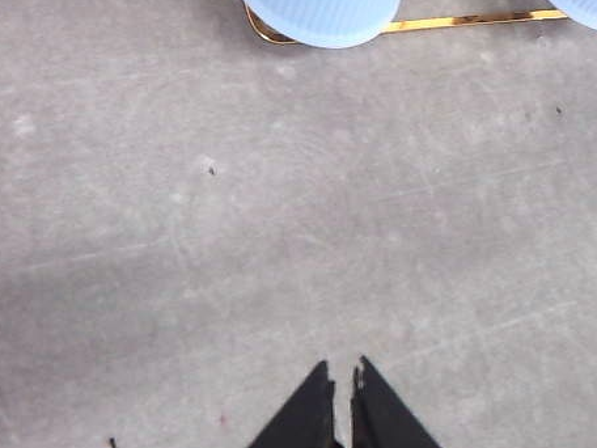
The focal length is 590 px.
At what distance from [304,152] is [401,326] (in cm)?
10.1

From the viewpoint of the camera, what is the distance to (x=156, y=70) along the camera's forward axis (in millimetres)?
297

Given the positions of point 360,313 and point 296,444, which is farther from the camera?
point 360,313

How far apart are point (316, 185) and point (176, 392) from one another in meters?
0.119

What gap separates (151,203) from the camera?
276 millimetres

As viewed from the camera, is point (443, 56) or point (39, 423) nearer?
point (39, 423)

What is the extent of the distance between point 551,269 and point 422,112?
115mm

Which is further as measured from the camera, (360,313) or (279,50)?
(279,50)

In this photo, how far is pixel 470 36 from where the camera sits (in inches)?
14.17

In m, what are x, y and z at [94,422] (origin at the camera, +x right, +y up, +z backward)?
(-0.080, -0.079, -0.243)

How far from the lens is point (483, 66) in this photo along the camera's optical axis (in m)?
0.356

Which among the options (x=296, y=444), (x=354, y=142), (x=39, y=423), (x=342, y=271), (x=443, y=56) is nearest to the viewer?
(x=296, y=444)

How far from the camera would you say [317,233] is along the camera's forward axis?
0.965 ft

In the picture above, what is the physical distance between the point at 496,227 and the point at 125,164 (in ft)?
0.644

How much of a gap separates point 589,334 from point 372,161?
15.5 centimetres

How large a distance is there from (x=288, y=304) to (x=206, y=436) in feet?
0.221

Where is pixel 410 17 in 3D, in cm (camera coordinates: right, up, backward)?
(6.6, 12.2, -35.1)

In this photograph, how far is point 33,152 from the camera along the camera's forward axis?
10.59 inches

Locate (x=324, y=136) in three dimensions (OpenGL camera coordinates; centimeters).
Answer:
(1.3, 4.6, -31.2)

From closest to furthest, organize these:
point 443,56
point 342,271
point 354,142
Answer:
1. point 342,271
2. point 354,142
3. point 443,56

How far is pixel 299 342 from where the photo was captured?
0.902 ft

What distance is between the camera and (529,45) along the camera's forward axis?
371mm

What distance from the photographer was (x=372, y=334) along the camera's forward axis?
0.286 m
